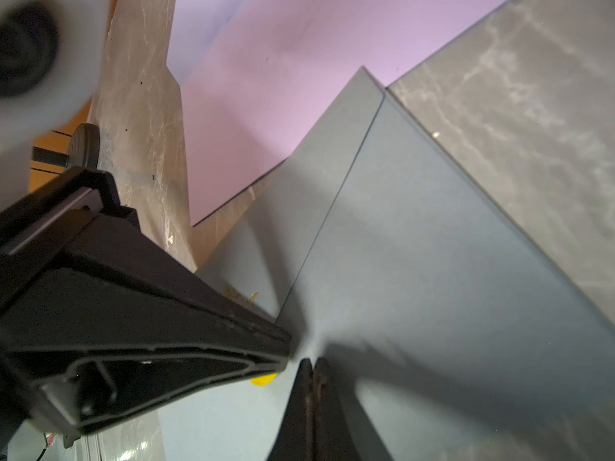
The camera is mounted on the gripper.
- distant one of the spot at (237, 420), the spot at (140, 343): the spot at (237, 420)
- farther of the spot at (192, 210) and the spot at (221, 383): the spot at (192, 210)
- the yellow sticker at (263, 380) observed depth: 12 centimeters
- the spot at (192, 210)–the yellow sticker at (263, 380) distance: 11 centimeters
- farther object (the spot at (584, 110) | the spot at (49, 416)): the spot at (49, 416)
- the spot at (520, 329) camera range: 7 centimeters
